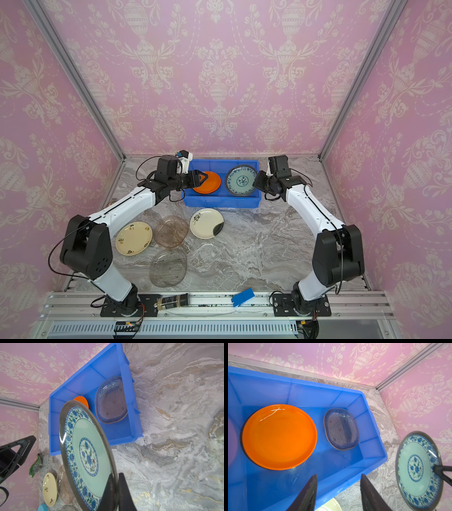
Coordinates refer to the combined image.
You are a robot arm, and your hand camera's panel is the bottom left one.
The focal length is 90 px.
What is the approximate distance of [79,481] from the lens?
0.17 metres

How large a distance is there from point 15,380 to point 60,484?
0.56 metres

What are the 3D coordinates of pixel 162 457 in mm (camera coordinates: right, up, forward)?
(132, -73, 244)

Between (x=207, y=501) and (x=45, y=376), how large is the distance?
2.459 ft

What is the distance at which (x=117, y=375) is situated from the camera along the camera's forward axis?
33.4 cm

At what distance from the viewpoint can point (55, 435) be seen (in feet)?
1.32

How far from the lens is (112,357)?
27.0 cm

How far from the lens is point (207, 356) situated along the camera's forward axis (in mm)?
204

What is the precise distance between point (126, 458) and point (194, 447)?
17.7cm

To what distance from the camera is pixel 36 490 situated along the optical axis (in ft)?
2.21

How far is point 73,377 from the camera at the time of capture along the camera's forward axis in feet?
1.07

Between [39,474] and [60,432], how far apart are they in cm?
66.0

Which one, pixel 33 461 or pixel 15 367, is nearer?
pixel 15 367

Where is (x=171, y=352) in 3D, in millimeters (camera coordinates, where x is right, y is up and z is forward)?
(162, 191, 247)

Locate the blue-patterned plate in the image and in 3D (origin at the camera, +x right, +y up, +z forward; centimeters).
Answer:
(85,456), at (-4.2, -4.4, 15.2)

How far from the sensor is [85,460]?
0.504 feet

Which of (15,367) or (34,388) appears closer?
(15,367)

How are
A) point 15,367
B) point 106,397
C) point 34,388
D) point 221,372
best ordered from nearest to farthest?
point 221,372, point 106,397, point 15,367, point 34,388
